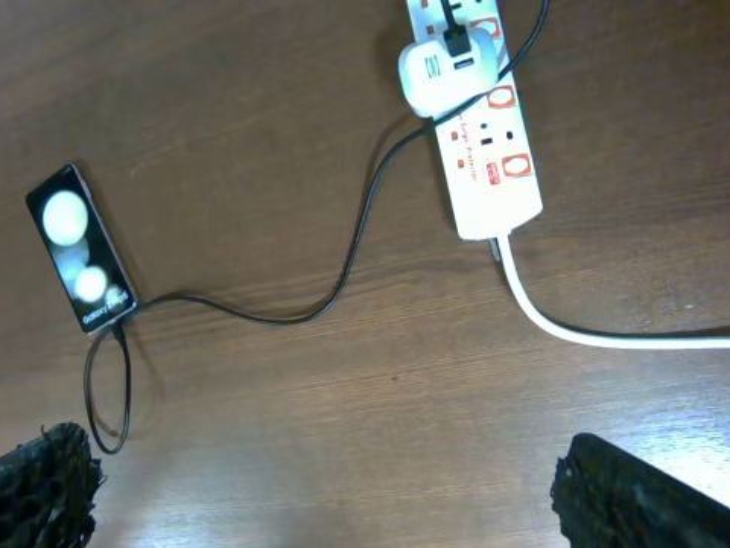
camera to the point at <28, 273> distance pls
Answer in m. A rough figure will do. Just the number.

0.50

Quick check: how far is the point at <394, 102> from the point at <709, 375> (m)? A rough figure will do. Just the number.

0.32

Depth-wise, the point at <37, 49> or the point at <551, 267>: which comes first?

point at <551, 267>

